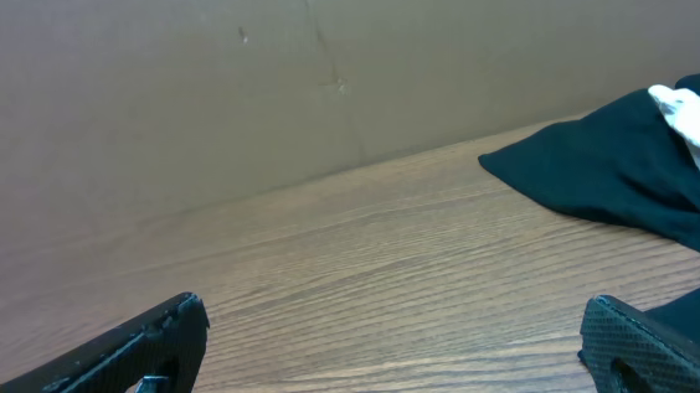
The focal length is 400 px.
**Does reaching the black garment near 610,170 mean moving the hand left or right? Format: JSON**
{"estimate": "right"}

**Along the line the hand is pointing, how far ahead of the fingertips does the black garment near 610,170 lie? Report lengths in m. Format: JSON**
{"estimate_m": 0.318}

